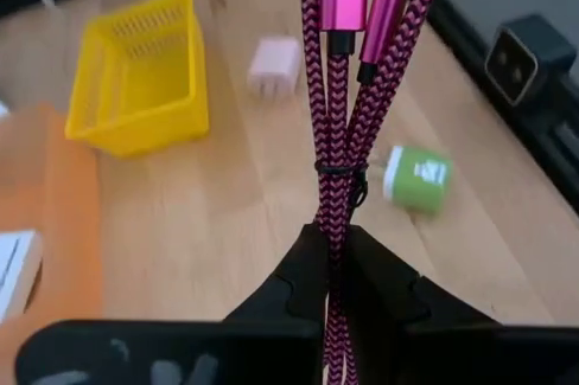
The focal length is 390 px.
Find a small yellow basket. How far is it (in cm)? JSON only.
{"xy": [161, 116], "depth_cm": 30.4}
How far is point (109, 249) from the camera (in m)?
0.311
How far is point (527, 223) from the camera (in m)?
0.249
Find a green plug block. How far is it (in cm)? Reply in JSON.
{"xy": [418, 171], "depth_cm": 24.9}
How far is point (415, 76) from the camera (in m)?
0.328
